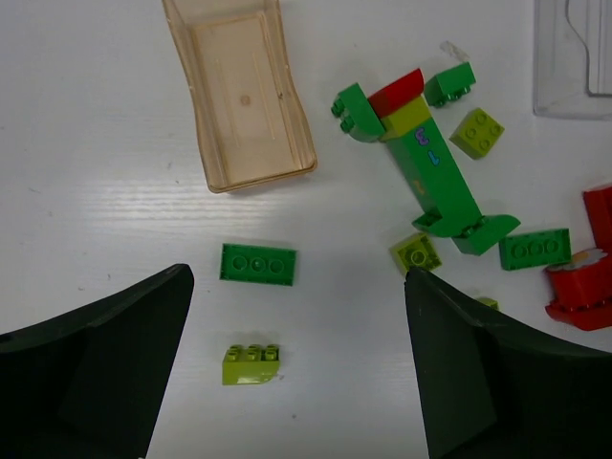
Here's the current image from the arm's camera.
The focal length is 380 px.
**Question:** When the green brick at (x=245, y=263) is moved to the lime brick at (x=479, y=131), does it go right or left in the photo?
**Answer:** right

**Question:** Quick one: the lime brick at (x=479, y=131) wider than 2.7 inches?
**Answer:** no

**Question:** In the photo, compared with the green brick at (x=245, y=263), is the lime brick at (x=479, y=131) down or up?
**Answer:** up

**Question:** Quick check: is the green brick at (x=245, y=263) narrow enough for fingers that open to 3 inches?
**Answer:** yes

